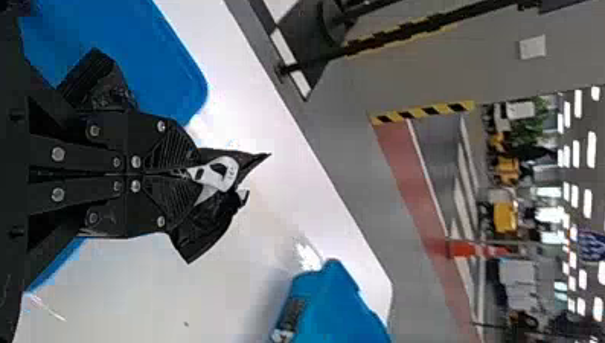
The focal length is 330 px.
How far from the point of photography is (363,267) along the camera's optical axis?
29.51 inches

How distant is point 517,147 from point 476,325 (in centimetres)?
561.2

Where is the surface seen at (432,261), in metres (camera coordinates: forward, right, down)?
(4.166, 1.649, 1.148)

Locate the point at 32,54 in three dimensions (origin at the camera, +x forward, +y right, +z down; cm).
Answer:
(27.7, -22.6, -9.9)

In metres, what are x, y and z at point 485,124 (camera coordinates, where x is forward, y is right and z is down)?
(9.527, 5.327, -1.378)

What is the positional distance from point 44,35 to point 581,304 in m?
9.656

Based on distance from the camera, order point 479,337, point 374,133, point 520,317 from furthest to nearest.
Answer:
point 520,317, point 479,337, point 374,133

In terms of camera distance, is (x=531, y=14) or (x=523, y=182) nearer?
(x=531, y=14)

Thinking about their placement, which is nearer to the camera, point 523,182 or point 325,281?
point 325,281

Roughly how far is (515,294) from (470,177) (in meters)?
3.264

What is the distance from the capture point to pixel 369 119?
277.3 centimetres

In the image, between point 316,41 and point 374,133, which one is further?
point 374,133

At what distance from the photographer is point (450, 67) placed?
7.274ft

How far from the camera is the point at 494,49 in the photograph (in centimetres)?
203.9

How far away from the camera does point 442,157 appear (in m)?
5.053

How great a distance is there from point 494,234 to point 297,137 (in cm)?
876.9

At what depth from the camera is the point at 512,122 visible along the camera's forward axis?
375.03 inches

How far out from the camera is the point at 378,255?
2.781 meters

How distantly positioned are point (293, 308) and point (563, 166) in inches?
418.45

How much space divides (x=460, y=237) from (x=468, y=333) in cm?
170.4

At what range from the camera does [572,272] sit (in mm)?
7339

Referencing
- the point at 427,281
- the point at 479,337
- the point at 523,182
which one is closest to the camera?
the point at 427,281

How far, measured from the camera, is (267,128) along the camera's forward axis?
20.40 inches
